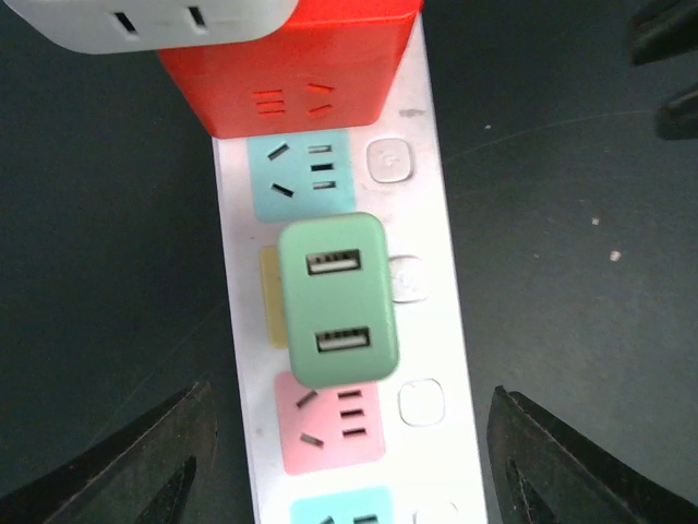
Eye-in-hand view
Prompt: Tell me where the socket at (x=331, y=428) is, measured from the fingertips: x, y, z in metres, camera axes x forward, y right, z down.
Response: [0.045, -0.007, 0.021]

